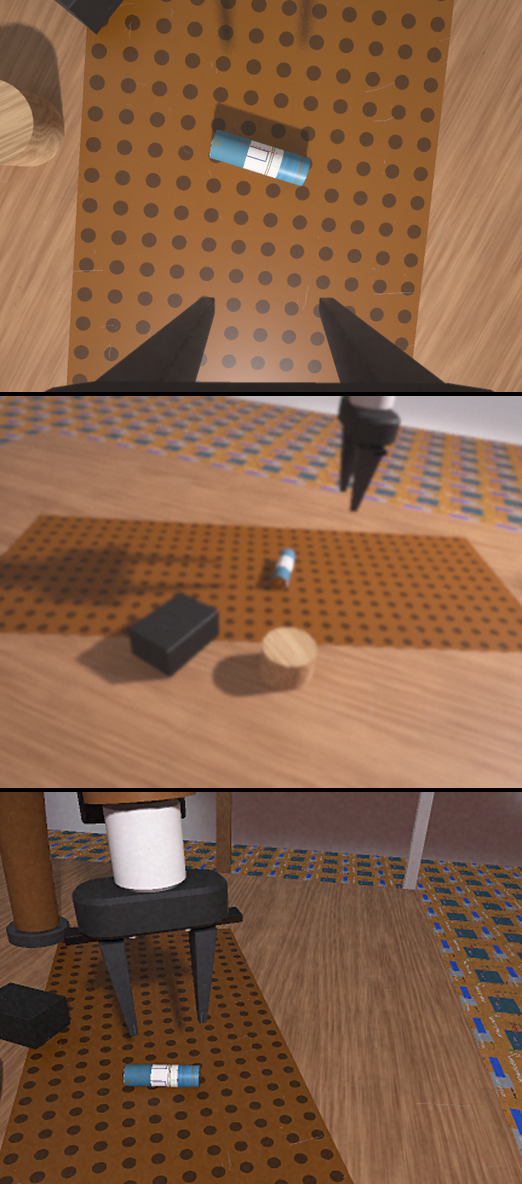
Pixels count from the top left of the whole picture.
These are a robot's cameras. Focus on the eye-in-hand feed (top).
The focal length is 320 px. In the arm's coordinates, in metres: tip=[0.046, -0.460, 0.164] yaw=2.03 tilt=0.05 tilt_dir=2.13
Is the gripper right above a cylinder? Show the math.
Cylinder: pixel (28, 128)
Going straight down, the gripper lands at: (258, 248)
Error right in the image ~ -0.147 m
Error up in the image ~ 0.087 m
Image right, in the arm's axes = (cos(yaw), sin(yaw)) = (cos(2.03), sin(2.03)) = (-0.443, 0.896)
Image up, in the arm's axes = (-sin(yaw), cos(yaw)) = (-0.896, -0.443)
Move = error right * image right + error up * image up = -0.147 * (-0.443, 0.896) + 0.087 * (-0.896, -0.443) = (-0.013, -0.170) m
Goal = tip + move = (0.046, -0.460) + (-0.013, -0.170) = (0.033, -0.630) m
Distance to move = sqrt((-0.013)**2 + (-0.170)**2) = 0.170 m
Lined up (within 0.02 m)? 0.170 >= 0.02, so no
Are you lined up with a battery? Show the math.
Battery: pixel (259, 157)
Going straight down, the gripper lands at: (258, 248)
Error right in the image ~ 0.000 m
Error up in the image ~ 0.068 m
Image right, in the arm's axes = (cos(yaw), sin(yaw)) = (cos(2.03), sin(2.03)) = (-0.443, 0.896)
Image up, in the arm's axes = (-sin(yaw), cos(yaw)) = (-0.896, -0.443)
Move = error right * image right + error up * image up = 0.000 * (-0.443, 0.896) + 0.068 * (-0.896, -0.443) = (-0.061, -0.030) m
Goal = tip + move = (0.046, -0.460) + (-0.061, -0.030) = (-0.015, -0.490) m
Distance to move = sqrt((-0.061)**2 + (-0.030)**2) = 0.068 m
Lined up (within 0.02 m)? 0.068 >= 0.02, so no
